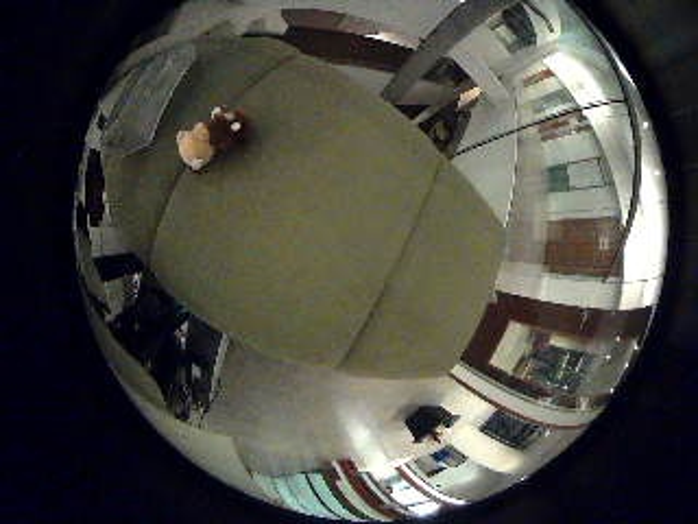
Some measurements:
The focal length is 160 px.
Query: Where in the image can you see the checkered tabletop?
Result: I don't see the checkered tabletop anywhere in the frame.
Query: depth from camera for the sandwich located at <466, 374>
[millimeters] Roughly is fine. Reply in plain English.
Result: This photo doesn't show any sandwich.
Query: Range to the wide green tabletop located at <328, 241>? [millimeters] Roughly is fine. Reply in plain English.
Result: From the viewpoint of this photo, the wide green tabletop located at <328, 241> is 343 mm away.
Query: How far from the spot at pixel <387, 81> is the spot at pixel <238, 112>? [millimeters] Roughly is fine. Reply in plain English.
Result: distance from the spot at pixel <238, 112> to the spot at pixel <387, 81> is roughly 5775 mm
